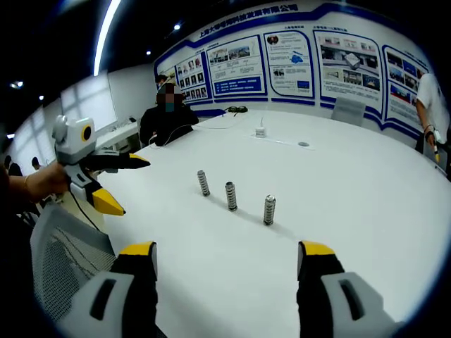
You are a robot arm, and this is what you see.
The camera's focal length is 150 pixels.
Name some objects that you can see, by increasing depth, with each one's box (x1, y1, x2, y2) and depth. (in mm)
1. metal spring: [264, 195, 276, 225], 201 mm
2. metal spring: [226, 182, 237, 211], 241 mm
3. metal spring: [197, 170, 210, 196], 287 mm
4. white plug adapter: [255, 126, 266, 138], 541 mm
5. black glasses: [225, 106, 248, 113], 1109 mm

